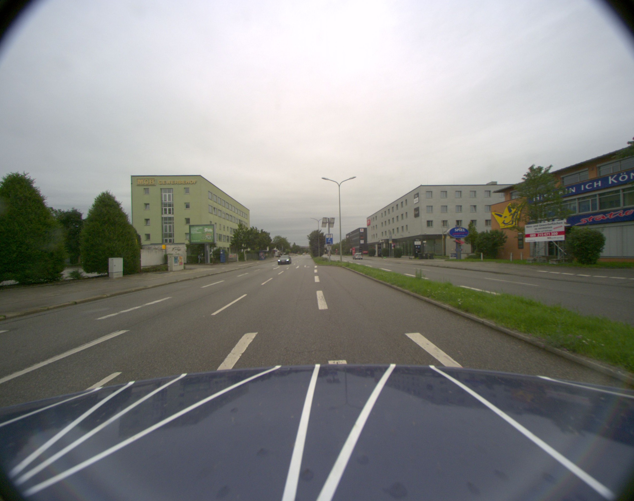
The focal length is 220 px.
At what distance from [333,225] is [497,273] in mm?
19629

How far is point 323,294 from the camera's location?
359 inches

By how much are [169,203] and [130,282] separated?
45.1 meters

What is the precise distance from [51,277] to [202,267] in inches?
616

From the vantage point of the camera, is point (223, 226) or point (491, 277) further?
point (223, 226)

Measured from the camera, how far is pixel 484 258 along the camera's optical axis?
30.3 metres

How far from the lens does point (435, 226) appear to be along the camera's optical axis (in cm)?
4724

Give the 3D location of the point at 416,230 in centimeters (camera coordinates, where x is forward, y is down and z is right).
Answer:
(4977, -504, 2203)

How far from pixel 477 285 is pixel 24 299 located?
19933 millimetres

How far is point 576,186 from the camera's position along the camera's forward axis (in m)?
22.0

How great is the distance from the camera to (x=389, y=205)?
66.9 metres

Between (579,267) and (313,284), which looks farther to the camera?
(579,267)

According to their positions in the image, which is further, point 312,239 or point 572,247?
point 312,239

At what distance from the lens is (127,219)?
1752 centimetres

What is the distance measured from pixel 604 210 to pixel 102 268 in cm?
4155

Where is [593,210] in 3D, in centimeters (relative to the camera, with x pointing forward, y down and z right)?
(2088, -401, 2581)

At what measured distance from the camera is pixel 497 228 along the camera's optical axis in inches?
1242

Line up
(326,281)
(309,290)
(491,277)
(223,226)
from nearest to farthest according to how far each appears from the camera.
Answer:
1. (309,290)
2. (326,281)
3. (491,277)
4. (223,226)

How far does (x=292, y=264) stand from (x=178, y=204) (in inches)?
1307

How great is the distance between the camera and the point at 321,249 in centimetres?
6434

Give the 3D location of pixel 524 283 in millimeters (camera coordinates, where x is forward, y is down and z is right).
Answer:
(11291, 1556, 10448)

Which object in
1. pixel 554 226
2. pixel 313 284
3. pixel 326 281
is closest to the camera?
pixel 313 284

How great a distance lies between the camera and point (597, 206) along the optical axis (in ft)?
67.8
